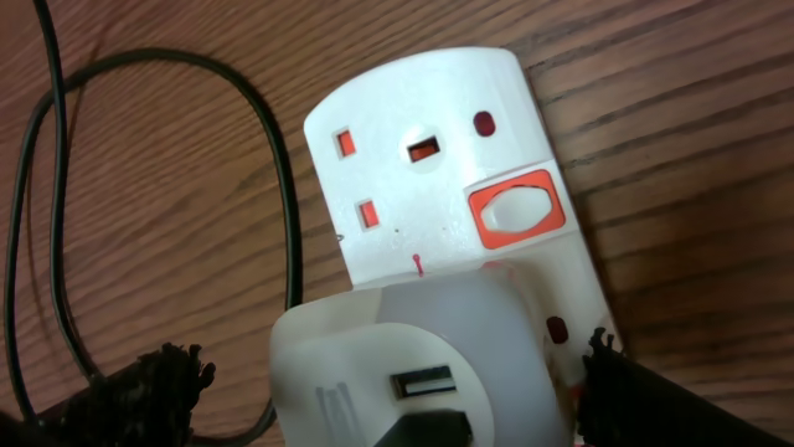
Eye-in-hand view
Relative to the end effector, the white adapter at (x=437, y=168) falls on the right.
Relative to where the jaws point in the wrist view, the white adapter at (x=437, y=168) is 0.039 metres up.
Along the camera's viewing axis, the white adapter at (x=437, y=168) is 0.107 metres out.
